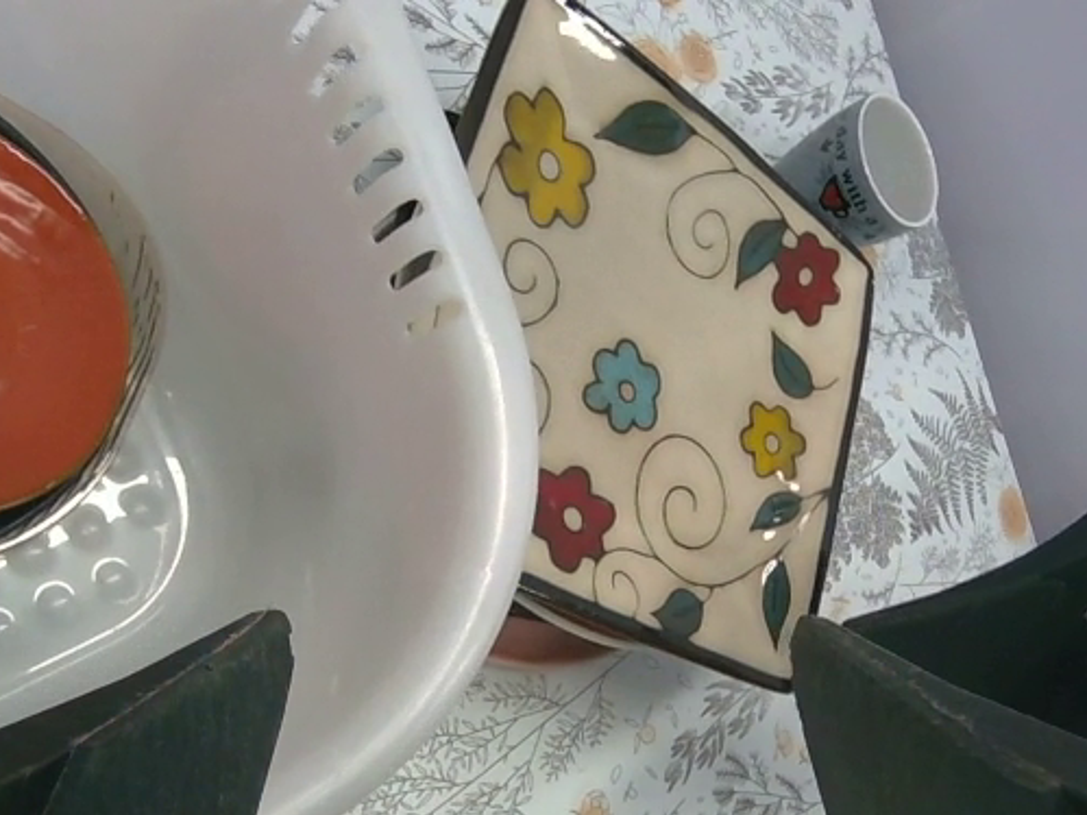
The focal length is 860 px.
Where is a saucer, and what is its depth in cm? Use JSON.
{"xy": [691, 306], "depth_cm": 34.5}
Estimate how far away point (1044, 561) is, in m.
0.31
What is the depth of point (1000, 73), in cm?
58.3
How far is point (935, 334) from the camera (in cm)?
59.1
